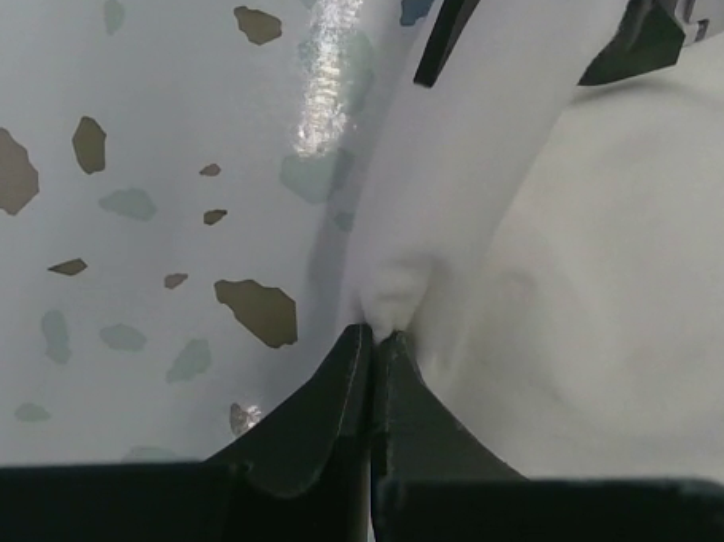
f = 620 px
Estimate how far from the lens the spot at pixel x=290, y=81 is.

The camera is 0.159 meters from the spot at pixel x=290, y=81.

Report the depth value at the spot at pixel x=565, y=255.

0.165 meters, roughly.

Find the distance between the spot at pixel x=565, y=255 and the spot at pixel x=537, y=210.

0.015 meters or so.

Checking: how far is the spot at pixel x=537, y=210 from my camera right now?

0.163 meters from the camera.

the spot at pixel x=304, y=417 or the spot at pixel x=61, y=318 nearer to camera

Closer: the spot at pixel x=304, y=417

